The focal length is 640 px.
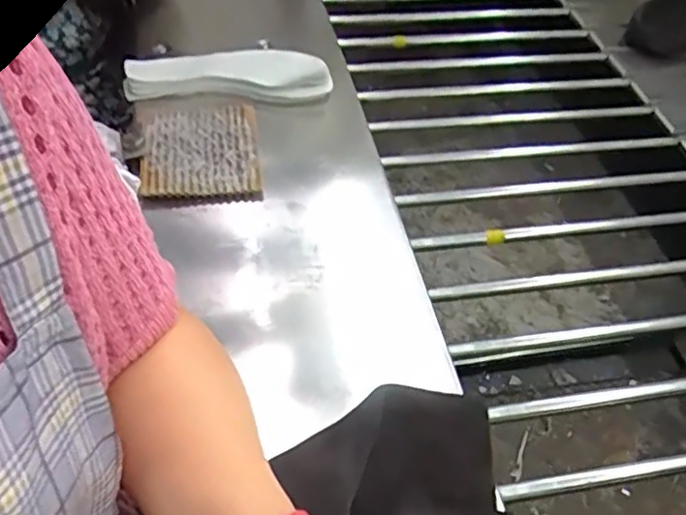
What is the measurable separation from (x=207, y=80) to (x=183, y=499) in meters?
0.524

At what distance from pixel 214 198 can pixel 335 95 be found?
221 millimetres

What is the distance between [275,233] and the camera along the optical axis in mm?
1065

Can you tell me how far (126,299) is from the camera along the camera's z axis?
1.059ft

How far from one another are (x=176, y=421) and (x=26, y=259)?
0.445 ft

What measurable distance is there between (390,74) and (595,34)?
29.0 cm

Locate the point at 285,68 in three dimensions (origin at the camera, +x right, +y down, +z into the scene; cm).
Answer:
(-6.3, -20.8, 70.1)

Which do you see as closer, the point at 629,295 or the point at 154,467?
the point at 154,467

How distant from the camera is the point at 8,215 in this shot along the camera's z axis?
22.0 cm

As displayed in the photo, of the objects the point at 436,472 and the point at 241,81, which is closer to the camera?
the point at 436,472

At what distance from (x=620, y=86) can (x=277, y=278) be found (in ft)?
1.972

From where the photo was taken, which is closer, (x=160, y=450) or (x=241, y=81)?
(x=160, y=450)

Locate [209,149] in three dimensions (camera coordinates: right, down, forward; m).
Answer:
(-0.129, -0.105, 0.620)

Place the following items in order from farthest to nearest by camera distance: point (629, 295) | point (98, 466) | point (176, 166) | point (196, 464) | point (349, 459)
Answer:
point (629, 295) → point (176, 166) → point (349, 459) → point (196, 464) → point (98, 466)

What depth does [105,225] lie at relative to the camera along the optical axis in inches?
11.28

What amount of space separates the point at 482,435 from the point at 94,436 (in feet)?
0.840

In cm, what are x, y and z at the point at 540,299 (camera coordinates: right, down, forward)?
(26.0, 5.5, 84.1)

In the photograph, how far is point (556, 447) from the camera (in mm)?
701

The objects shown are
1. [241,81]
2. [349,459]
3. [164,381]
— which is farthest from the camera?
[241,81]

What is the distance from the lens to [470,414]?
1.443 ft

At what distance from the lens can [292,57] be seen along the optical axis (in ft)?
2.350

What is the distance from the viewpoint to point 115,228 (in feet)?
0.974

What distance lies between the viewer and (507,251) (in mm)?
881
